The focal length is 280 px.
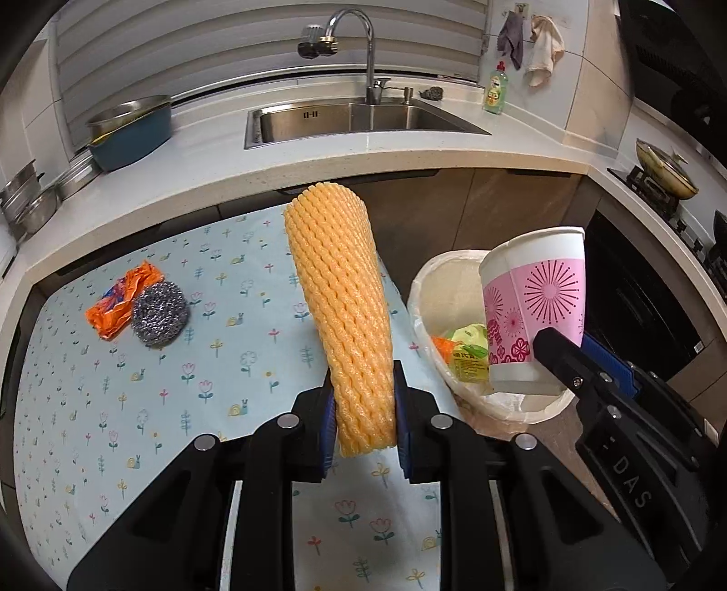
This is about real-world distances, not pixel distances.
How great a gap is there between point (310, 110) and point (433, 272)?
71.4 centimetres

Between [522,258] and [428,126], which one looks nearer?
[522,258]

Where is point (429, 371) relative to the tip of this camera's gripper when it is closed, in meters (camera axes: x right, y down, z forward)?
(0.058, 0.034, 0.110)

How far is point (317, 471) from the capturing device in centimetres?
6.4

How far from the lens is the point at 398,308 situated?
11.29 inches

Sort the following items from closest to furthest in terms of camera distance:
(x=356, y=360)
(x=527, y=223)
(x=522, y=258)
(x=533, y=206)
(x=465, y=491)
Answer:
(x=465, y=491), (x=356, y=360), (x=522, y=258), (x=533, y=206), (x=527, y=223)

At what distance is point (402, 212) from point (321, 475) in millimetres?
536

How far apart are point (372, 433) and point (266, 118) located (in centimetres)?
87.5

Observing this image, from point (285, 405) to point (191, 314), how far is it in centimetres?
15.9

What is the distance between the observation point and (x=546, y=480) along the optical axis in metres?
0.050

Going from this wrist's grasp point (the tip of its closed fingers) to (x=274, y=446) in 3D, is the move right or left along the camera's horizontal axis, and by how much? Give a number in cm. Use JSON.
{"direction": "left", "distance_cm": 2.4}

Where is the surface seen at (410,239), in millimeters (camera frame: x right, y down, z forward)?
(103, -126, 618)

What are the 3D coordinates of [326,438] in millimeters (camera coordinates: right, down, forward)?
(-11, 42, 75)

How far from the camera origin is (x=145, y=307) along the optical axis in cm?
22.7

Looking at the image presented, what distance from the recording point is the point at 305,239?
5.14 inches

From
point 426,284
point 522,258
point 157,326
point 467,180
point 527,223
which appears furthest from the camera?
point 527,223

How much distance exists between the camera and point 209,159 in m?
0.412

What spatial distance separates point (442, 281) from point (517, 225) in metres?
0.509

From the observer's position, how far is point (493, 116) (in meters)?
0.758

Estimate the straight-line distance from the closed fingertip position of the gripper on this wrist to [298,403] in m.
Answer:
0.046

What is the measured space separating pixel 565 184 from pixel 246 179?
33.92 inches

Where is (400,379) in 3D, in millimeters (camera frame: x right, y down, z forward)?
(13, 31, 98)

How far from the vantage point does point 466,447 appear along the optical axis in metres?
0.065

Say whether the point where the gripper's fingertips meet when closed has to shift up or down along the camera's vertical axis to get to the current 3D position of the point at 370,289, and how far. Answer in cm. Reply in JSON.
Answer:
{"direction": "up", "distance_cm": 3.7}

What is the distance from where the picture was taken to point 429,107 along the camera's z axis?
742mm

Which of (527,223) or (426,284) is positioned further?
(527,223)

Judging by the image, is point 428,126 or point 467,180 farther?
point 428,126
